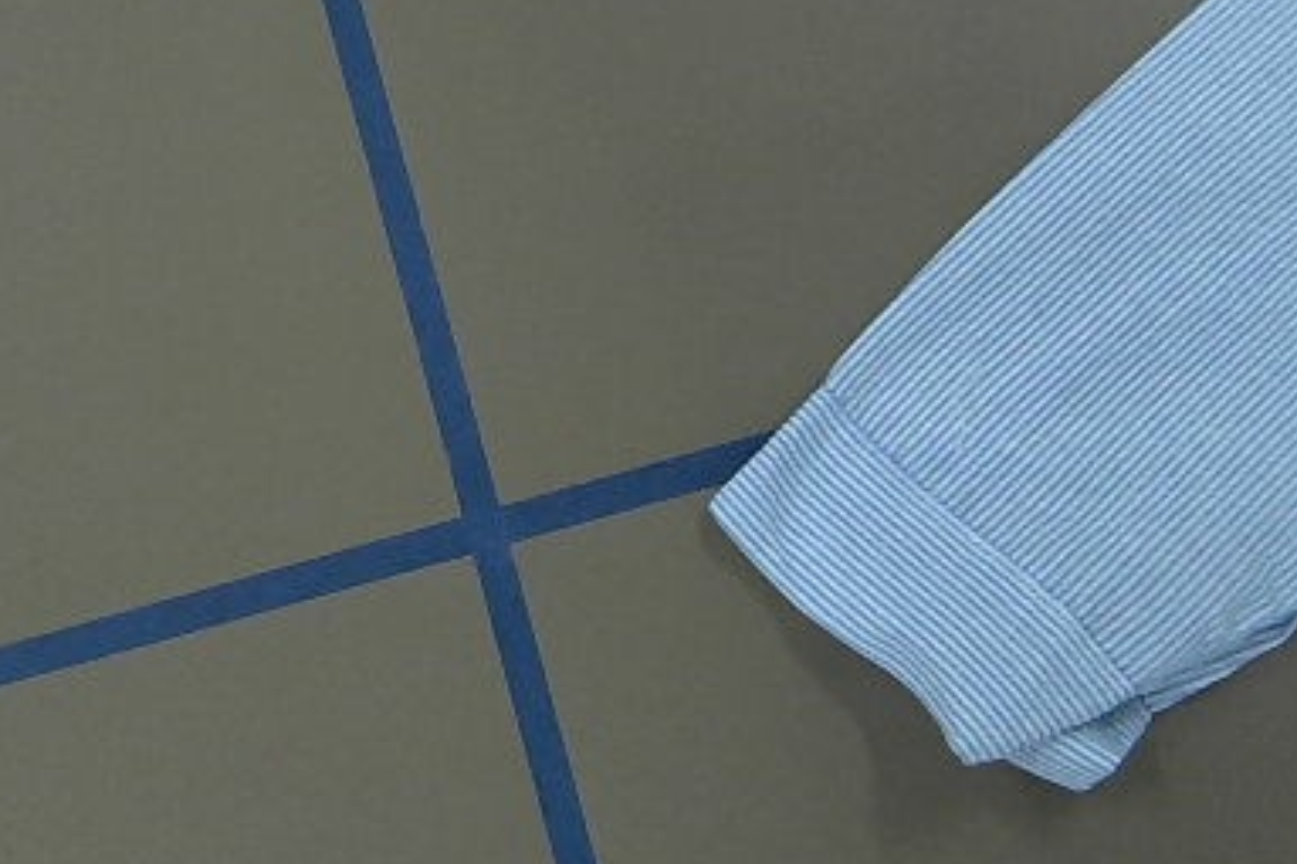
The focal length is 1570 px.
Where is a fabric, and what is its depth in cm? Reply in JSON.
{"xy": [1254, 340], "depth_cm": 40.6}
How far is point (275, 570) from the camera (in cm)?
40.9
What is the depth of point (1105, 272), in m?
0.408
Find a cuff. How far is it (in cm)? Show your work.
Location: (838, 526)
Opposite edges: (764, 450), (1063, 730)
Size in pixels = sqrt((1063 - 764)^2 + (730 - 450)^2) = 410 px
Physical size: about 9.6 cm
Distance = focal length * physical size / size in pixels = 1570 * 9.6 / 410 = 36.8 cm
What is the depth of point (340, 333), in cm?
41.8
